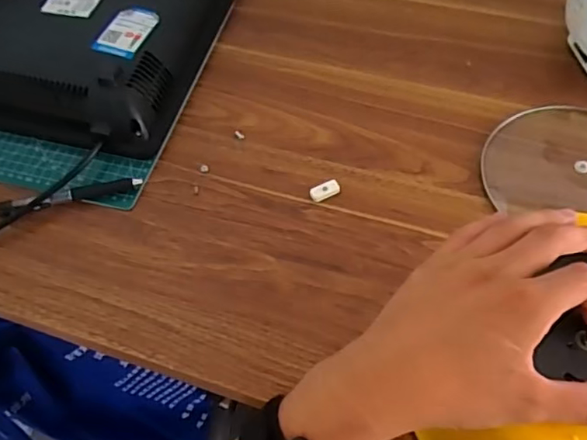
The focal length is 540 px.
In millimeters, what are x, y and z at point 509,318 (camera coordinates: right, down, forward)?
(100, 46, 254)

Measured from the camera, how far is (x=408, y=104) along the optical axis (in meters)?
0.541

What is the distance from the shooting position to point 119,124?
0.504 meters

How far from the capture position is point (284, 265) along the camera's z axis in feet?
1.478

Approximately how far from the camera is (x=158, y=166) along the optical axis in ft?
1.678

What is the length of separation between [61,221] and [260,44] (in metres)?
0.282

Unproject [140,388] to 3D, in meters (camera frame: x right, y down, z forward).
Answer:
(-0.271, 0.299, 0.956)

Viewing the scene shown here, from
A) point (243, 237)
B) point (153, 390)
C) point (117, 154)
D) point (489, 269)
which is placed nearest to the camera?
point (489, 269)

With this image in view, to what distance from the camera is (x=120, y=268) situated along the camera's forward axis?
45.7cm

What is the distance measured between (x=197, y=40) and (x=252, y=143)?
0.539ft

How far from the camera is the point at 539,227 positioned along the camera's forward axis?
297mm

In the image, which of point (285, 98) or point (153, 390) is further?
point (153, 390)

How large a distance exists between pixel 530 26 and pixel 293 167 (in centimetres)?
30.2

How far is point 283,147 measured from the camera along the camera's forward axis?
517mm

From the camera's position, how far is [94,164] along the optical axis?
0.510 meters

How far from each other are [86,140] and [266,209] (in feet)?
0.630

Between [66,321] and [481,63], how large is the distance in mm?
467

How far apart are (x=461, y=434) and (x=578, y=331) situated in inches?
3.86

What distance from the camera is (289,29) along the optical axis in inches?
23.92

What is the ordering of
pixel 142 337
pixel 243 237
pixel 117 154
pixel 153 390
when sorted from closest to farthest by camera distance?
pixel 142 337
pixel 243 237
pixel 117 154
pixel 153 390

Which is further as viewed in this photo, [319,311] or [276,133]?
[276,133]

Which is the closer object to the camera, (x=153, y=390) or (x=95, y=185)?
(x=95, y=185)

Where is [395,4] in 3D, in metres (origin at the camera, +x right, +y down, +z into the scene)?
(0.114, -0.241, 0.615)
